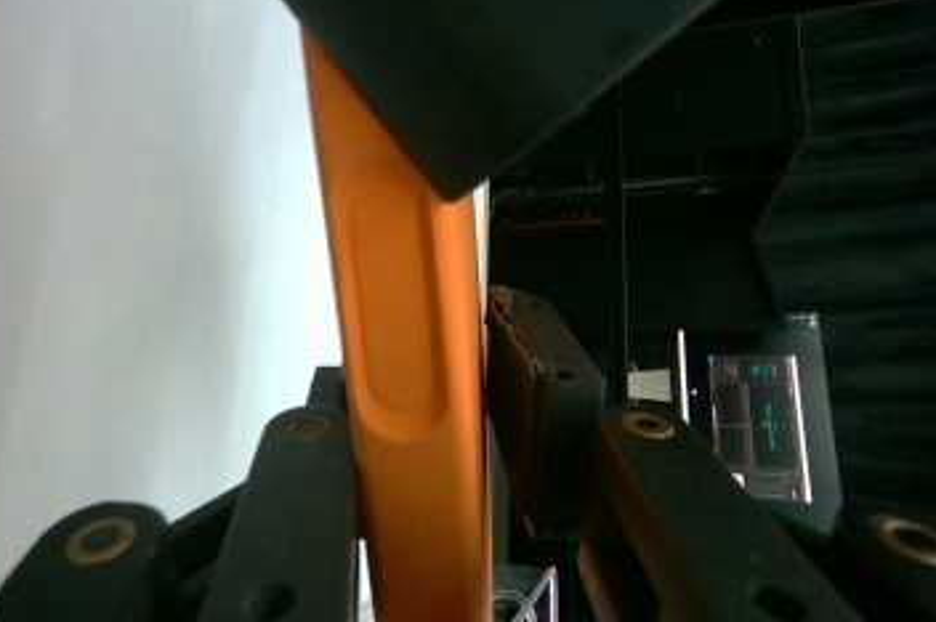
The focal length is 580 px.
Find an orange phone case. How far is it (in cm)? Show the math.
Location: (400, 229)
Edge pixels: (341, 334), (476, 318)
Size in pixels = √((476 − 341)² + (334 − 318)²) = 136 px
True size ≈ 1.4 cm
Depth = focal length × true size / size in pixels = 580 × 1.4 / 136 = 6.0 cm
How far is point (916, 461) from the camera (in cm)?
200.6
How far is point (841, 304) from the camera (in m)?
2.051
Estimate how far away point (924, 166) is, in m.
1.973
